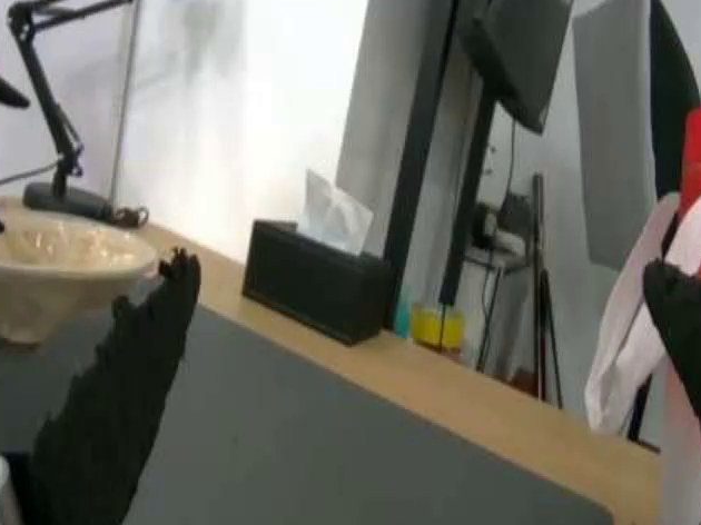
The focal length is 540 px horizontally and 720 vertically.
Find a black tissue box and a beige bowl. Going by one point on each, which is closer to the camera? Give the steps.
Black tissue box: pixel (328, 288), depth ≈ 80.6 cm
Beige bowl: pixel (6, 274), depth ≈ 46.3 cm
Depths: 46.3 < 80.6
Answer: beige bowl
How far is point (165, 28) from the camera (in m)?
1.122
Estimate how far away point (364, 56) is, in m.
0.975
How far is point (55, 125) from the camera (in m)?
0.998
